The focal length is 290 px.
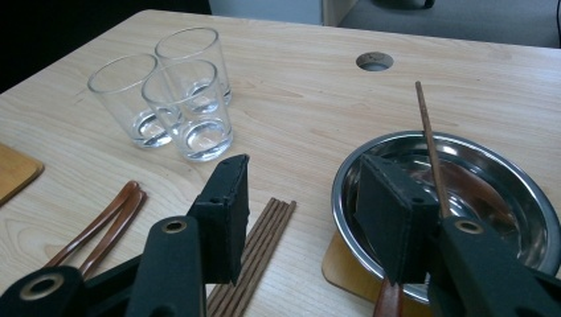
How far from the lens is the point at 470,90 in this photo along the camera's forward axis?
331 millimetres

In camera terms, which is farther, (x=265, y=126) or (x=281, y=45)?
(x=281, y=45)

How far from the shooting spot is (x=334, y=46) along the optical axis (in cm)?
43.4

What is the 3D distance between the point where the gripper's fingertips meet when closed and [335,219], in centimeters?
9.2

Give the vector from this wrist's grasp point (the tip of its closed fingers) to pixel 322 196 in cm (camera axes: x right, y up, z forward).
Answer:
(3.0, -2.8, 15.2)

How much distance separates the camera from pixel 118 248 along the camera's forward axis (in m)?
0.257

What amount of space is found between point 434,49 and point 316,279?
35.4cm

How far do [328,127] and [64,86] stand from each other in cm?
44.0

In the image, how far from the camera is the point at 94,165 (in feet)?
1.090

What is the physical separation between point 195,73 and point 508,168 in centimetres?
28.6

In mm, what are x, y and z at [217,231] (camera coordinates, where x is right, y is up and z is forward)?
(-16, -19, 74)

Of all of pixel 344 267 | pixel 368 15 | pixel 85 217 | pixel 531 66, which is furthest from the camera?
pixel 368 15

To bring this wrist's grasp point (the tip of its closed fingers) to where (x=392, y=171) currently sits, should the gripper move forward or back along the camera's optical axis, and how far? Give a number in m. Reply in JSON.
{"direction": "back", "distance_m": 0.024}

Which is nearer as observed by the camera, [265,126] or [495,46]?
[265,126]

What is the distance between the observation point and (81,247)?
10.30 inches

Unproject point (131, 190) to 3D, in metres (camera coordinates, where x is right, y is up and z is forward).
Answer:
(-0.150, -0.033, 0.290)

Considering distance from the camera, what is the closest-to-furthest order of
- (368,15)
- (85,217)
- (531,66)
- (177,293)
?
(177,293) < (85,217) < (531,66) < (368,15)

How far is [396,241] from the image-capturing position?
0.075 meters

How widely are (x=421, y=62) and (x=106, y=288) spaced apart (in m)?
0.419

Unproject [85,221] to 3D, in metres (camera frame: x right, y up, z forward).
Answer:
(-0.191, -0.062, 0.281)

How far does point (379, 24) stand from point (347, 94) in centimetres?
151.3

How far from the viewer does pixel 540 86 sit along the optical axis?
32.0 centimetres

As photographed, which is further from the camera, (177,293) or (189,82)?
(189,82)

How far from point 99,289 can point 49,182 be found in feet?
1.136

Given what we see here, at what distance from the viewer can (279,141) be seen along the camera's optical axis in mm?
318

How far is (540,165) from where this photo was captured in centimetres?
25.5

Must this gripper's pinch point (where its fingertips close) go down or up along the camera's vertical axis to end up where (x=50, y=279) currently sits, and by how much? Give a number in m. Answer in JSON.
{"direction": "down", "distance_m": 0.017}
